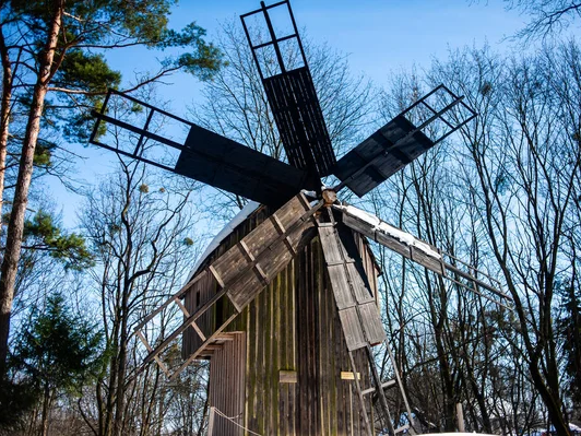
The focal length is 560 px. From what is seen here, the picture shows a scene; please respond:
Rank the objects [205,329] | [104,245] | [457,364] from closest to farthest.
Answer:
[205,329], [457,364], [104,245]

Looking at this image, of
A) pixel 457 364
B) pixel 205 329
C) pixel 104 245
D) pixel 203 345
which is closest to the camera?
pixel 203 345

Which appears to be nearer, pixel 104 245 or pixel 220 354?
pixel 220 354

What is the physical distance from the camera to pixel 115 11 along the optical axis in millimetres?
12422

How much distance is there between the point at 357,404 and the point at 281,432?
1385 millimetres

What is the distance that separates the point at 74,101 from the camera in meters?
12.6

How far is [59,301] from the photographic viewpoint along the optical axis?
1351 cm

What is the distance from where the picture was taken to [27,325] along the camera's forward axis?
14579mm

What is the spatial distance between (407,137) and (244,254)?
3.86m

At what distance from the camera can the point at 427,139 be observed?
34.3 feet

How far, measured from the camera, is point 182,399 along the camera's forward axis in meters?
30.0

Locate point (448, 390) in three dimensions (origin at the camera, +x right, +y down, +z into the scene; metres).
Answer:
(4.75, 5.19, 16.65)

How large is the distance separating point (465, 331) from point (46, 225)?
42.8 ft

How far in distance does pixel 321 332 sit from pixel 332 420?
56.9 inches

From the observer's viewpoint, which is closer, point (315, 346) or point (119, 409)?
point (315, 346)

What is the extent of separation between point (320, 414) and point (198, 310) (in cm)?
271

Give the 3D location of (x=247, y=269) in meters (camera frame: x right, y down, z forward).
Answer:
(-0.70, 0.83, 9.02)

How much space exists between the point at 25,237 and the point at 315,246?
839cm

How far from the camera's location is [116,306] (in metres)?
20.0

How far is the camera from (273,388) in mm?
9271

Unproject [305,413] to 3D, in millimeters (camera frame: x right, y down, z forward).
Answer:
(245, 3241, 9216)

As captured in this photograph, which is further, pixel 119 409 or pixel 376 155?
pixel 119 409

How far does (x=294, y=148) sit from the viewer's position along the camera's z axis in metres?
10.5
